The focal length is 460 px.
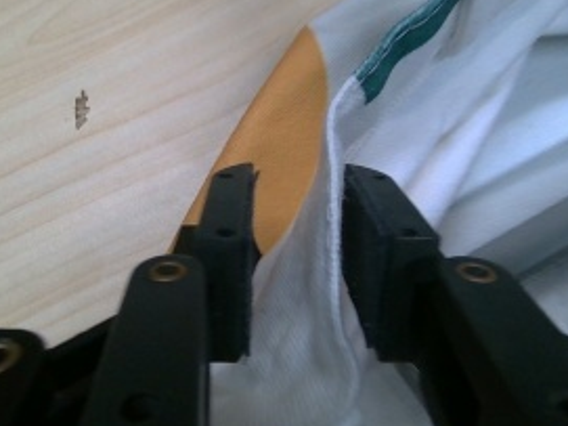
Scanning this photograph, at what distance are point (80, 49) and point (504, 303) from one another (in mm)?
180

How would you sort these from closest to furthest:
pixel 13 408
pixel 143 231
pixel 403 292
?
pixel 13 408 < pixel 403 292 < pixel 143 231

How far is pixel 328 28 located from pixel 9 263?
0.14m

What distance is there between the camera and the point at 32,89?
178mm

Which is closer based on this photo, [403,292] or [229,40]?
[403,292]

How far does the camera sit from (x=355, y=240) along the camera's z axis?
0.10 meters

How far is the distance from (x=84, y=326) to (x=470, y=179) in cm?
14.6

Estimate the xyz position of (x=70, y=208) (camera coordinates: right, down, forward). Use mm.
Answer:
(-80, -2, 167)

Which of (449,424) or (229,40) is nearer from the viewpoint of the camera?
(449,424)

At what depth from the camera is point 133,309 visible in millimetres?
65

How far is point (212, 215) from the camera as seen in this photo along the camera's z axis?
8.8cm

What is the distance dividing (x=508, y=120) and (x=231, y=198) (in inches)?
4.73

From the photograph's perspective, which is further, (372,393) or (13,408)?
(372,393)

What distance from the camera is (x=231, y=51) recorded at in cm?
17.9

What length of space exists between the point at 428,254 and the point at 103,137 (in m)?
0.14

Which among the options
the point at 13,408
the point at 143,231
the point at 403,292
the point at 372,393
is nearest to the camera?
the point at 13,408

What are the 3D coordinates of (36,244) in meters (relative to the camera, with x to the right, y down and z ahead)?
(-0.092, 0.012, 0.165)

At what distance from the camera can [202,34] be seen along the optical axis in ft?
0.59

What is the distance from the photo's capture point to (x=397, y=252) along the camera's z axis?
0.259ft

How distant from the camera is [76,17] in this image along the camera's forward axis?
0.18m

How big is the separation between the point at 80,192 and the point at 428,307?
0.454ft

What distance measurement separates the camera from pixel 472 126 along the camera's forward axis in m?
0.16

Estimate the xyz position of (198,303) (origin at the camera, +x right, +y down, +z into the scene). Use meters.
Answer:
(-0.013, 0.013, 0.067)
